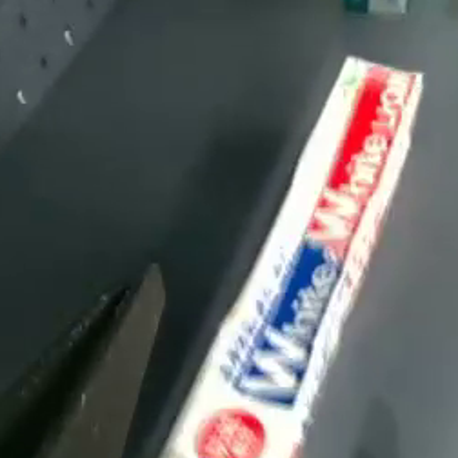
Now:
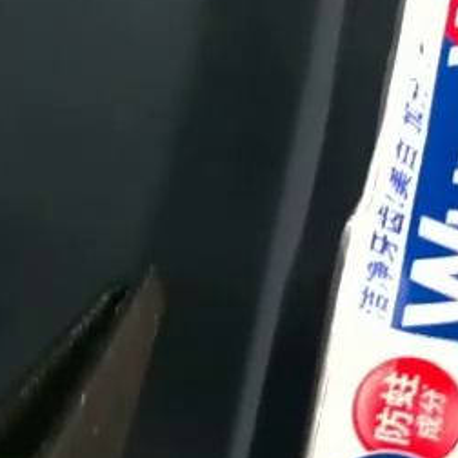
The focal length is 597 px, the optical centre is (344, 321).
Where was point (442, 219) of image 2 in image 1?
[279, 328]
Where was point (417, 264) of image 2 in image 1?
[257, 353]
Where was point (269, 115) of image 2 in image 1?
[209, 257]
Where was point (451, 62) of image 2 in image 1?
[305, 239]
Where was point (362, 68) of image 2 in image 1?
hidden
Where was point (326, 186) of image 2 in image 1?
hidden
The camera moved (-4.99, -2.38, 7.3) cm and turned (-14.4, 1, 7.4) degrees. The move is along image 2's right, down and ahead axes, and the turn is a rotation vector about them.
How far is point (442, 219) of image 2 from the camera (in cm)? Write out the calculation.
In image 1: (279, 328)
Lens distortion: small
With the camera's turn undone = (279, 328) rotated by (14.4, -1, -7.4) degrees = (258, 185)
Parallax in x = 258 - 442 = -184 px
Pixels from centre = 258 - 344 = -86 px
Depth = (focal length * move right - pixels from centre * move ahead) / parallax = (597 * (-4.99) - (-86) * 7.3) / (-184) = (-2979.03 - (-627.8)) / (-184) = -2351.23 / (-184) = 12.8 cm
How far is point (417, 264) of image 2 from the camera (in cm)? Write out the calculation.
In image 1: (257, 353)
Lens distortion: small
With the camera's turn undone = (257, 353) rotated by (14.4, -1, -7.4) degrees = (240, 214)
Parallax in x = 240 - 417 = -177 px
Pixels from centre = 240 - 344 = -104 px
Depth = (focal length * move right - pixels from centre * move ahead) / parallax = (597 * (-4.99) - (-104) * 7.3) / (-177) = (-2979.03 - (-759.2)) / (-177) = -2219.83 / (-177) = 12.5 cm
